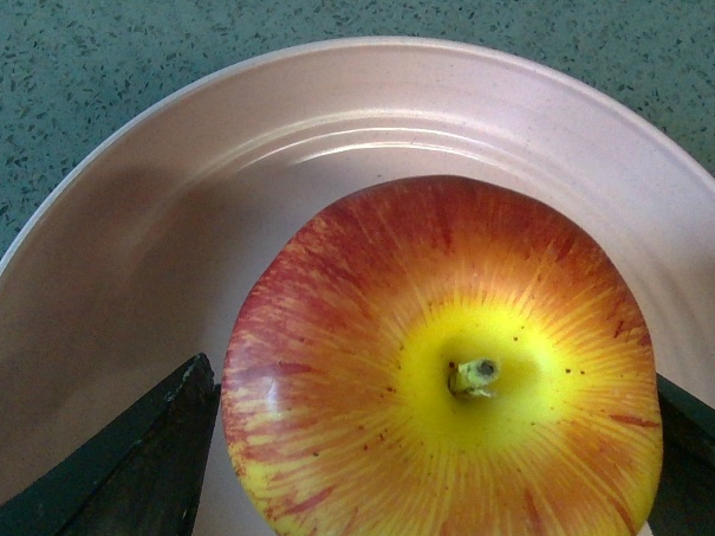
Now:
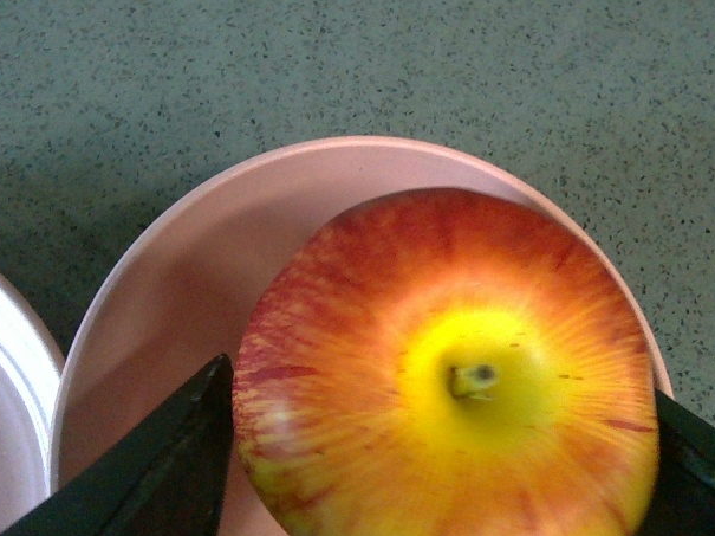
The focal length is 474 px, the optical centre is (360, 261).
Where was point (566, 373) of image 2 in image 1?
moved
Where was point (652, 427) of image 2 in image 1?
on the gripper
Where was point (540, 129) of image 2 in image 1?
out of view
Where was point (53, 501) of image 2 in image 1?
on the gripper
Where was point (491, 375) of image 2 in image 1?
moved
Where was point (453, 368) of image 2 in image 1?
moved
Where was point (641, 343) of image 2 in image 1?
moved
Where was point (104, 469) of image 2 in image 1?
on the gripper
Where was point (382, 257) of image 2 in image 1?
moved
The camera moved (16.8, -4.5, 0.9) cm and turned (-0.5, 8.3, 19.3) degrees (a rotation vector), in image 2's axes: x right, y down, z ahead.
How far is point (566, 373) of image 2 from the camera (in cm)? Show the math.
In image 1: it moved, so can't triangulate
Depth by eye: about 7.1 cm
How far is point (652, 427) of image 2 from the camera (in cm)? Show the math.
In image 1: it moves with the camera, so can't triangulate
Depth by eye: about 7.1 cm
